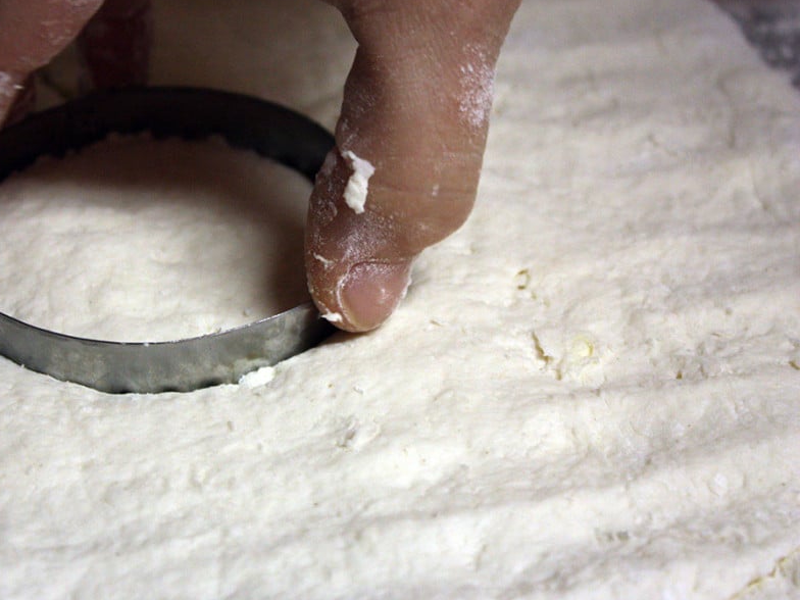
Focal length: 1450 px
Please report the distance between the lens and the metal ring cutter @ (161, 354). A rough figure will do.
10in
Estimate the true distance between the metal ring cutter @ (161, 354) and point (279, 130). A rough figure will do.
3in
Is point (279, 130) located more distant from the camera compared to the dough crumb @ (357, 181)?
yes
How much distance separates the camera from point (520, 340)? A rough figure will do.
10in
